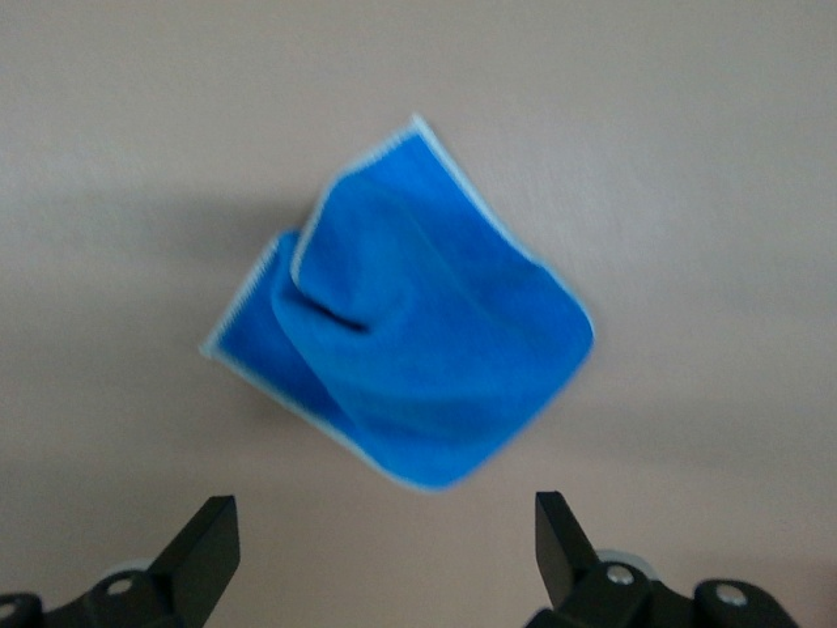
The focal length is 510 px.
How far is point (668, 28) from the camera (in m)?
0.240
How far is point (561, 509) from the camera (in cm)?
13.4
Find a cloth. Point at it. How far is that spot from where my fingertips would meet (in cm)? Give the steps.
Where the fingertips would meet: pixel (388, 500), depth ≈ 16.4 cm
Cloth: pixel (406, 347), depth ≈ 24.4 cm
Ahead = object depth − fingertip depth = 24.4 − 16.4 = 8.0 cm
Right of the fingertips ≈ 0.3 cm
Down from the fingertips ≈ -4.5 cm
Distance = √(ahead² + right² + down²) = √(8.0² + 0.3² + (-4.5)²) = 9.2 cm
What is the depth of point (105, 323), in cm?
26.7
